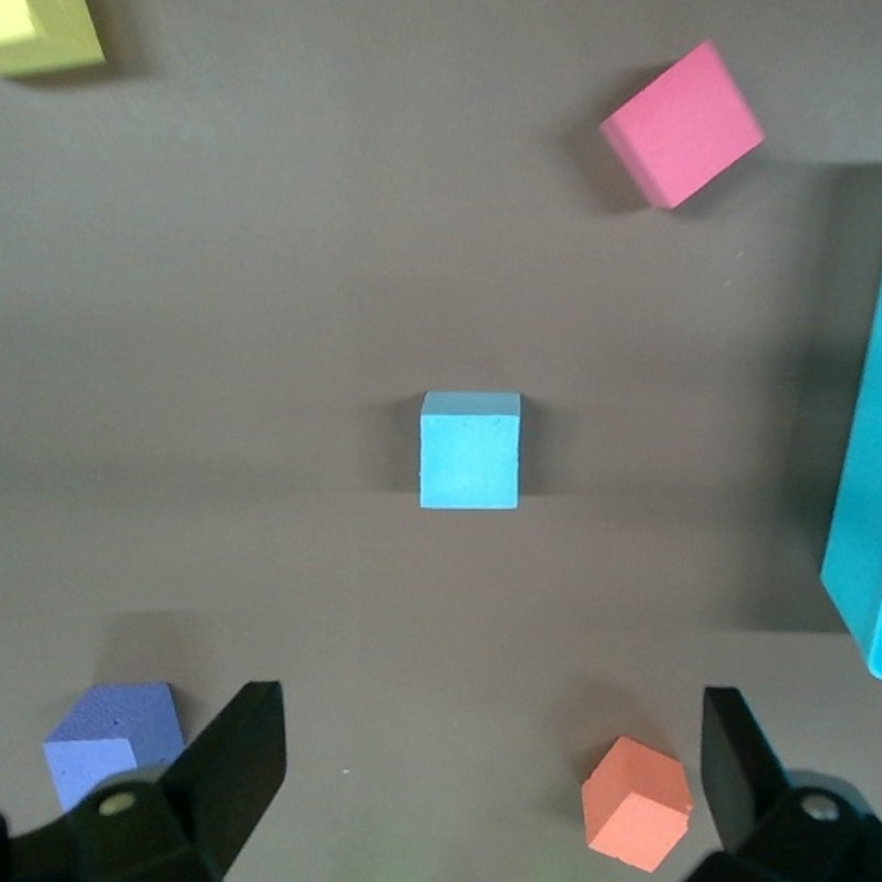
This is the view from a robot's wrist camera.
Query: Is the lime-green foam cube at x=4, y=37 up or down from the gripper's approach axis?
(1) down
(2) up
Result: 2
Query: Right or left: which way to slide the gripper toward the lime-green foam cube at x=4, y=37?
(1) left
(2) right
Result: 1
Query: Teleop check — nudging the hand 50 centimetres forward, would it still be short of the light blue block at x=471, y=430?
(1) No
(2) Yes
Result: 1
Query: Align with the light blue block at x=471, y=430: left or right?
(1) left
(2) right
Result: 1
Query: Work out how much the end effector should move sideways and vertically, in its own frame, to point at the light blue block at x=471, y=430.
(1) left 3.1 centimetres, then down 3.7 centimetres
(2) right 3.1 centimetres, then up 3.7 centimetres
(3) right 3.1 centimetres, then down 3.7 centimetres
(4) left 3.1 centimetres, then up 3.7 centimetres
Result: 4
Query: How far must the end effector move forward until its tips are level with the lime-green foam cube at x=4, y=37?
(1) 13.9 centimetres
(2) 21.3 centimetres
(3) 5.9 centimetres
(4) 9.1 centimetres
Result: 2
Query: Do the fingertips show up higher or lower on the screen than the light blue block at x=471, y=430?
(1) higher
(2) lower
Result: 2
